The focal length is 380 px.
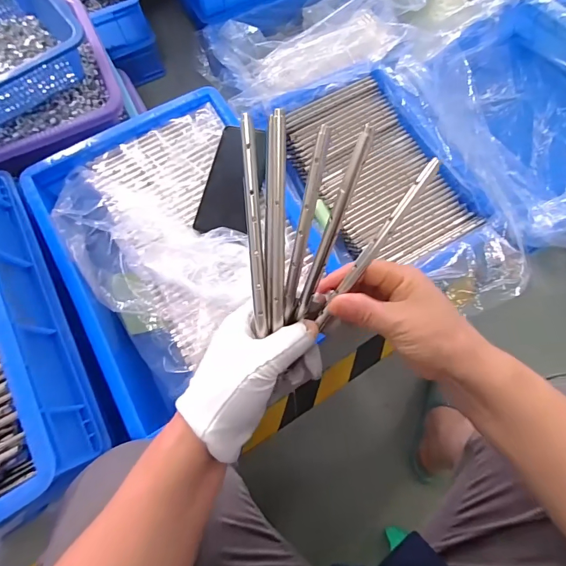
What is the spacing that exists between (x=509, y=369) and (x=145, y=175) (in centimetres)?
48.2

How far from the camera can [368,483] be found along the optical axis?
0.731 metres

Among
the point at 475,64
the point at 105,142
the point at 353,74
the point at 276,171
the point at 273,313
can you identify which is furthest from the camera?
the point at 475,64

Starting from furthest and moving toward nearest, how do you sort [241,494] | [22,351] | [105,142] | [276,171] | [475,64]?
[475,64], [105,142], [241,494], [22,351], [276,171]

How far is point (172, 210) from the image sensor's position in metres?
0.514

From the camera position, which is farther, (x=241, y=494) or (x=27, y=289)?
(x=27, y=289)

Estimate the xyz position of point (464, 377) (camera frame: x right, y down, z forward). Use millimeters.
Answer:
(125, 62, 266)

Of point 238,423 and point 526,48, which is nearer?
point 238,423

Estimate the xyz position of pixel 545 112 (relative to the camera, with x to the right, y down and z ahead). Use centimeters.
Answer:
(51.1, -33.4, 68.0)

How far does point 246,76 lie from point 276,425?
0.716 m

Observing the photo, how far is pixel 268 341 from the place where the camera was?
0.270 m

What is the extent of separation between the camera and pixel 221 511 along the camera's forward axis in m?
0.365

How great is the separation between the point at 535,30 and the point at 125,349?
90.1 centimetres

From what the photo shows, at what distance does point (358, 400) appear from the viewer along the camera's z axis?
75.2 centimetres

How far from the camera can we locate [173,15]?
1.114 meters

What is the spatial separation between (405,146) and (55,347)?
0.641 meters

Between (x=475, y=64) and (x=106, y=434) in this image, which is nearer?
(x=106, y=434)

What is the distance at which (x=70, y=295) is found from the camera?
1.550 feet

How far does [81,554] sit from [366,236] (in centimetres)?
53.2

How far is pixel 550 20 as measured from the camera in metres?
0.602

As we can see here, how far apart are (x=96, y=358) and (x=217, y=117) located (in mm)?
370

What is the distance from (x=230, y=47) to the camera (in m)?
0.743

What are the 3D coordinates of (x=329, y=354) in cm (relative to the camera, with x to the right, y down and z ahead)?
(9.1, 13.1, 75.5)
